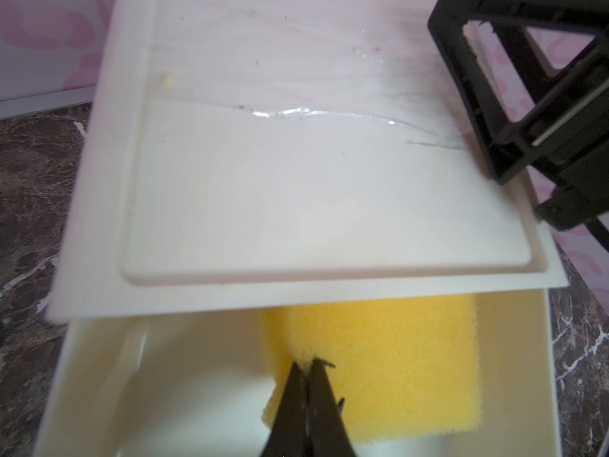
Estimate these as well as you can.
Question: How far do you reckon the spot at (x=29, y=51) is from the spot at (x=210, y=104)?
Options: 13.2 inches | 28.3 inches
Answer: 13.2 inches

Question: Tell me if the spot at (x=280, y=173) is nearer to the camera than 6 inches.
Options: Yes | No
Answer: Yes

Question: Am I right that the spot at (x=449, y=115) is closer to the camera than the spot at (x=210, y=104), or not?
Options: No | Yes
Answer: No

